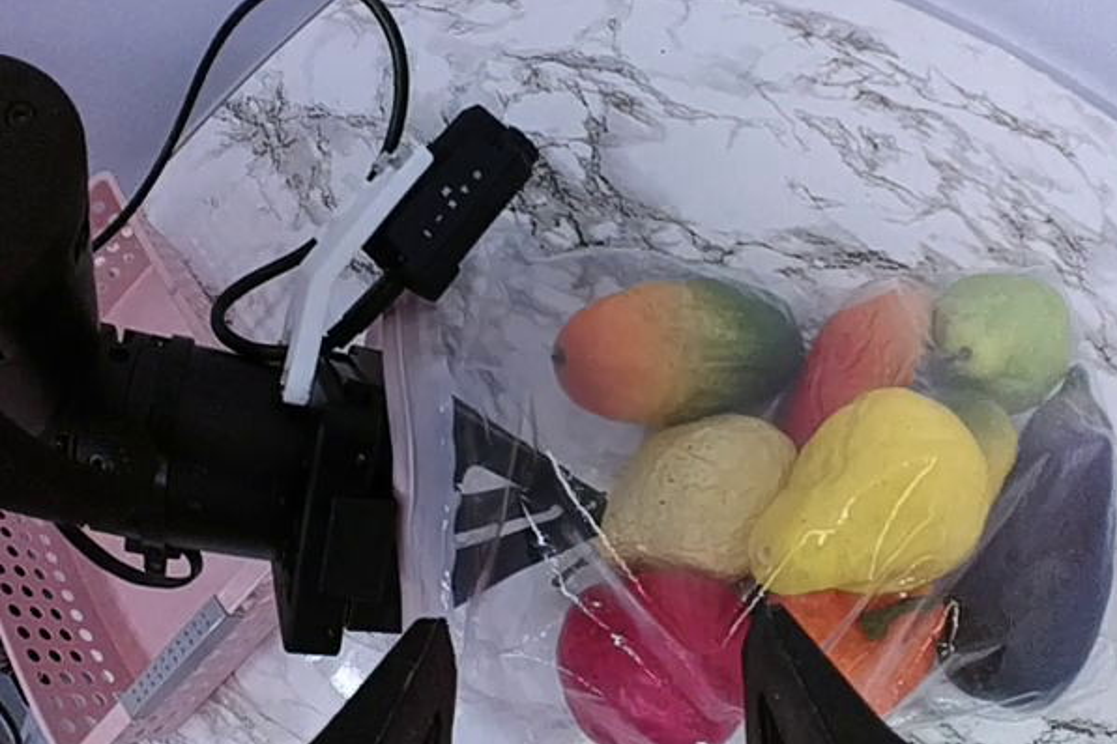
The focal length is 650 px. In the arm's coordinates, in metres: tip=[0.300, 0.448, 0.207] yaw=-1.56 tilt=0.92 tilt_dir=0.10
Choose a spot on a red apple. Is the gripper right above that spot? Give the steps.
Red apple: at (655, 664)
Going straight down, the gripper lands at: (636, 624)
Gap right in the picture: about 0.007 m
Gap up in the picture: about -0.014 m
Picture right, in the arm's axes = (cos(yaw), sin(yaw)) = (cos(-1.56), sin(-1.56)) = (0.011, -1.000)
Picture up, in the arm's axes = (-sin(yaw), cos(yaw)) = (1.000, 0.011)
Move = gap right * picture right + gap up * picture up = 0.007 * (0.011, -1.000) + (-0.014) * (1.000, 0.011) = (-0.014, -0.007) m
Goal = tip + move = (0.300, 0.448) + (-0.014, -0.007) = (0.286, 0.441) m
Distance to move = sqrt((-0.014)^2 + (-0.007)^2) = 0.016 m
Lined up (within 0.02 m)? 0.016 < 0.02, so yes
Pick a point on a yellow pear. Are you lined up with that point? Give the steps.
Yellow pear: at (870, 496)
Going straight down, the gripper lands at: (636, 624)
Gap right in the picture: about 0.077 m
Gap up in the picture: about 0.035 m
Picture right, in the arm's axes = (cos(yaw), sin(yaw)) = (cos(-1.56), sin(-1.56)) = (0.011, -1.000)
Picture up, in the arm's axes = (-sin(yaw), cos(yaw)) = (1.000, 0.011)
Move = gap right * picture right + gap up * picture up = 0.077 * (0.011, -1.000) + 0.035 * (1.000, 0.011) = (0.036, -0.077) m
Goal = tip + move = (0.300, 0.448) + (0.036, -0.077) = (0.336, 0.371) m
Distance to move = sqrt(0.036^2 + (-0.077)^2) = 0.085 m
Lined up (within 0.02 m)? 0.085 >= 0.02, so no
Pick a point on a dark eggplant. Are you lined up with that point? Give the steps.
Dark eggplant: at (1039, 559)
Going straight down, the gripper lands at: (636, 624)
Gap right in the picture: about 0.150 m
Gap up in the picture: about 0.005 m
Picture right, in the arm's axes = (cos(yaw), sin(yaw)) = (cos(-1.56), sin(-1.56)) = (0.011, -1.000)
Picture up, in the arm's axes = (-sin(yaw), cos(yaw)) = (1.000, 0.011)
Move = gap right * picture right + gap up * picture up = 0.150 * (0.011, -1.000) + 0.005 * (1.000, 0.011) = (0.007, -0.150) m
Goal = tip + move = (0.300, 0.448) + (0.007, -0.150) = (0.307, 0.298) m
Distance to move = sqrt(0.007^2 + (-0.150)^2) = 0.150 m
Lined up (within 0.02 m)? 0.150 >= 0.02, so no
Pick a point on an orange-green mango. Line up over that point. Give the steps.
Orange-green mango: at (674, 350)
Going straight down, the gripper lands at: (636, 624)
Gap right in the picture: about 0.018 m
Gap up in the picture: about 0.099 m
Picture right, in the arm's axes = (cos(yaw), sin(yaw)) = (cos(-1.56), sin(-1.56)) = (0.011, -1.000)
Picture up, in the arm's axes = (-sin(yaw), cos(yaw)) = (1.000, 0.011)
Move = gap right * picture right + gap up * picture up = 0.018 * (0.011, -1.000) + 0.099 * (1.000, 0.011) = (0.099, -0.017) m
Goal = tip + move = (0.300, 0.448) + (0.099, -0.017) = (0.399, 0.431) m
Distance to move = sqrt(0.099^2 + (-0.017)^2) = 0.100 m
Already lined up (within 0.02 m)? 0.100 >= 0.02, so no
